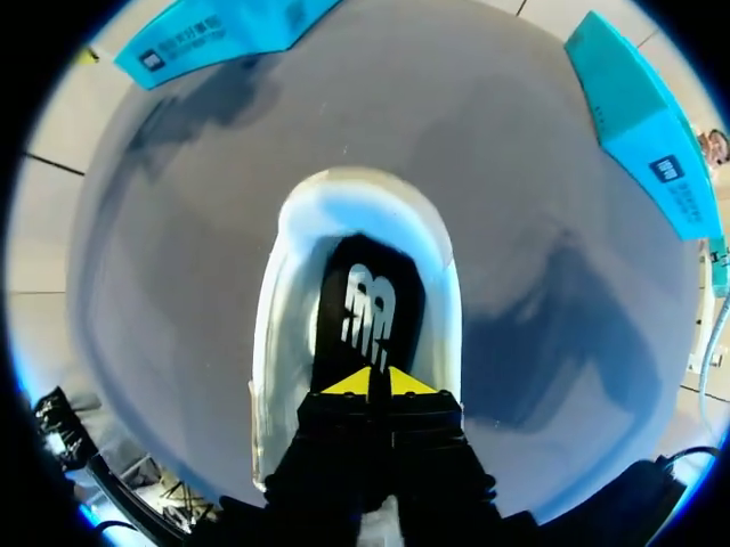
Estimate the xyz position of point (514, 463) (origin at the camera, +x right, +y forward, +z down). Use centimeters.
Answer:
(14.5, 17.3, 19.8)

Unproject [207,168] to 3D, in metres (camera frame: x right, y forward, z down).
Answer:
(-0.170, 0.169, -0.110)

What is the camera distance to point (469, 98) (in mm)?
173

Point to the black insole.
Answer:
(367, 299)

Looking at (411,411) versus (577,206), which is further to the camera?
(577,206)

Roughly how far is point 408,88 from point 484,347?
0.240 meters

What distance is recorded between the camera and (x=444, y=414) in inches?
2.70

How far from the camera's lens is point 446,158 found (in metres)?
0.172

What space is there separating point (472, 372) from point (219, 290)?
0.219 meters

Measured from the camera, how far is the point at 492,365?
172mm

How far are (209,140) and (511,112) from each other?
312 mm

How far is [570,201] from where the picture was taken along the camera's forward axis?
17.3 centimetres

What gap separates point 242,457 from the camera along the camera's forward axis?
0.171 meters

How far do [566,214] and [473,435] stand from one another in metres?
0.224

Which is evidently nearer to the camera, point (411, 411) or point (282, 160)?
point (411, 411)

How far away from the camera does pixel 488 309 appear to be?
17.2cm

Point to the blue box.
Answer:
(639,114)

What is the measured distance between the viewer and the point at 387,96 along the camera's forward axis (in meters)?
0.172
